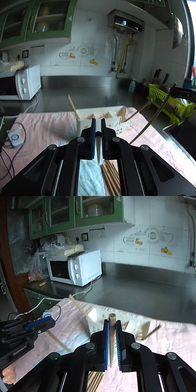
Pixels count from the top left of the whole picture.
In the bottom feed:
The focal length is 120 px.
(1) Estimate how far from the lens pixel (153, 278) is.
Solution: Roughly 37.0 in.
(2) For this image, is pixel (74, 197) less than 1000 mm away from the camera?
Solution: yes
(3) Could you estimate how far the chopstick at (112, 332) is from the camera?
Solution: It's 4.7 in away.
